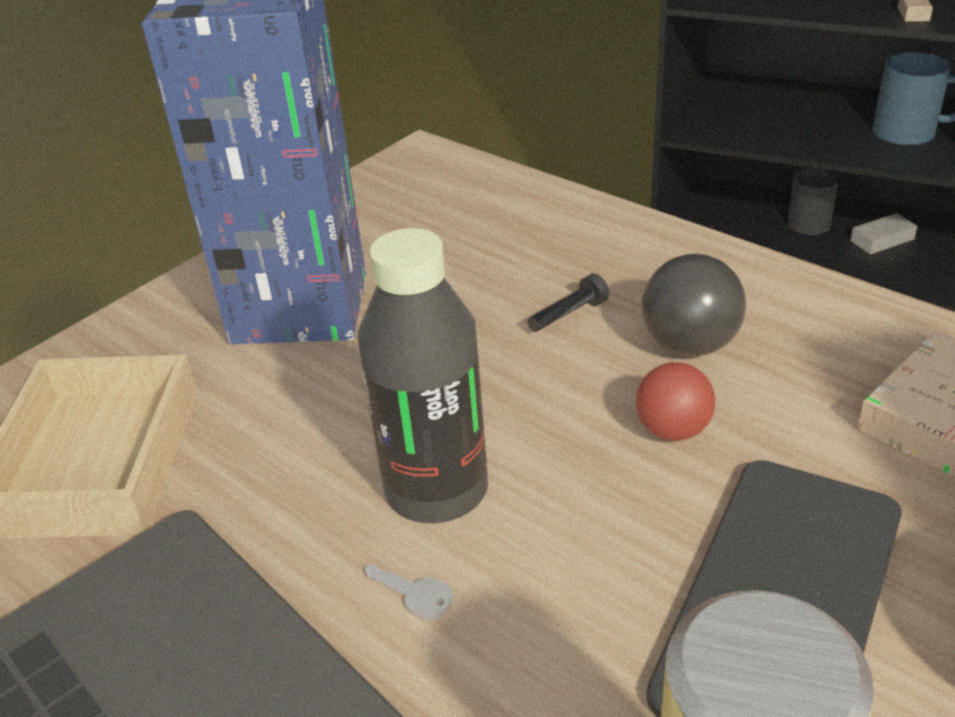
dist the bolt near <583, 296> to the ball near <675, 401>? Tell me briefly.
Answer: Best guess: 12.7 centimeters.
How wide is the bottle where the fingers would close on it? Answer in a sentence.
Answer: I'd put it at 5.0 centimeters.
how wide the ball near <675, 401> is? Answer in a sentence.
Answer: That'd be about 3.8 centimeters.
